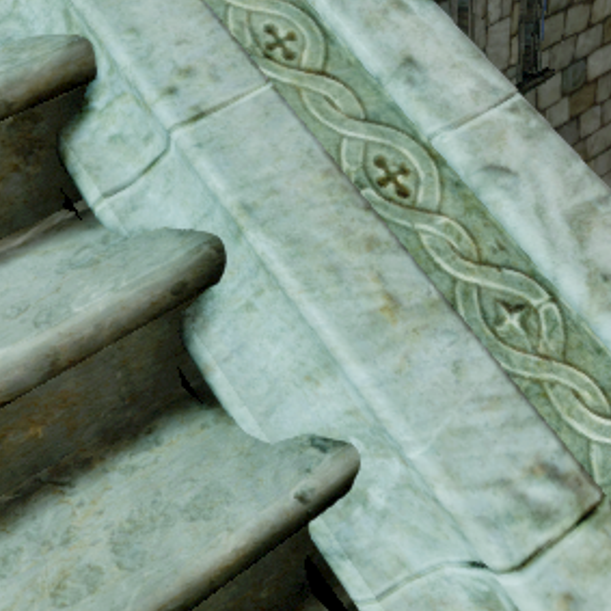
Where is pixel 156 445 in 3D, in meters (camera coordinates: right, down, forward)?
(-0.23, 0.21, 1.03)

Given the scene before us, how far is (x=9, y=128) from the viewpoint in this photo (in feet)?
3.43

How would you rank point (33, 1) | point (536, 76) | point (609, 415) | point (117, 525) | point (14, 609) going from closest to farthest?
point (14, 609), point (117, 525), point (609, 415), point (33, 1), point (536, 76)

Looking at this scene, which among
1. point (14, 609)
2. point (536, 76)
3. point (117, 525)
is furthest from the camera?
point (536, 76)

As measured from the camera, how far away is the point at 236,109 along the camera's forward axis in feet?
3.30

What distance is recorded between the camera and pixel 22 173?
109cm

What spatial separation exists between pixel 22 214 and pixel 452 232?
703mm

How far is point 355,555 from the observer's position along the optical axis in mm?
997

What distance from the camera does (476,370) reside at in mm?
959

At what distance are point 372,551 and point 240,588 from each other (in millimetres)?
190

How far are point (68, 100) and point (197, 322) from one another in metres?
0.44

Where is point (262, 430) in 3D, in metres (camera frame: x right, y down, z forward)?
(-0.07, 0.18, 1.02)

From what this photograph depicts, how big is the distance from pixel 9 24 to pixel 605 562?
1.21 meters

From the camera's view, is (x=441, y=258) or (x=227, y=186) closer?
(x=227, y=186)

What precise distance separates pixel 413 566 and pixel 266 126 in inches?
25.5

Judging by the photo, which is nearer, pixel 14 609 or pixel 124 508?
pixel 14 609

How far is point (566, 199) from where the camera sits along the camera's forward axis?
1112 mm

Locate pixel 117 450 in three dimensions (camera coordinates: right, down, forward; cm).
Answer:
(-29, 22, 103)

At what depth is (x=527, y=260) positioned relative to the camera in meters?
1.09

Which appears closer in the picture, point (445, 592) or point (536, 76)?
point (445, 592)

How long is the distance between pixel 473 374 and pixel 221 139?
0.47 m

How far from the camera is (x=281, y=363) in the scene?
1.03 metres

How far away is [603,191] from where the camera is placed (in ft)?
3.73
